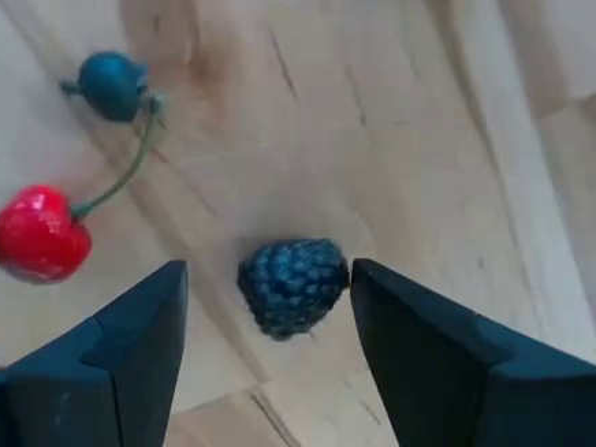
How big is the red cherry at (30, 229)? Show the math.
Physical span ~ 2.1 cm
Edge pixels: (5, 205), (74, 269)
Span in pixels = sqrt((74 - 5)**2 + (269 - 205)**2) = 94 px
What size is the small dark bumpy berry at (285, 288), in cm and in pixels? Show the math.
Physical span ~ 2.6 cm
Edge pixels: (248, 306), (345, 261)
Span in pixels = sqrt((345 - 248)**2 + (306 - 261)**2) = 107 px
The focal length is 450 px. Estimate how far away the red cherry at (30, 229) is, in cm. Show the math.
Depth = focal length * physical span / span in pixels = 450 * 2.1 / 94 = 10.1 cm
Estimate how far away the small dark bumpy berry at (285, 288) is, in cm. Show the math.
Depth = focal length * physical span / span in pixels = 450 * 2.6 / 107 = 10.9 cm
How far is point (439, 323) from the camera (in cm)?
7.3
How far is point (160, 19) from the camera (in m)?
0.098
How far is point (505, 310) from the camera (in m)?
0.121
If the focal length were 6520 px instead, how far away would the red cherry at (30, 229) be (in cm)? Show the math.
Depth = focal length * physical span / span in pixels = 6520 * 2.1 / 94 = 145.7 cm
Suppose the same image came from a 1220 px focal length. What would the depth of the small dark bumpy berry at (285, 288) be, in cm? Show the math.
Depth = focal length * physical span / span in pixels = 1220 * 2.6 / 107 = 29.6 cm
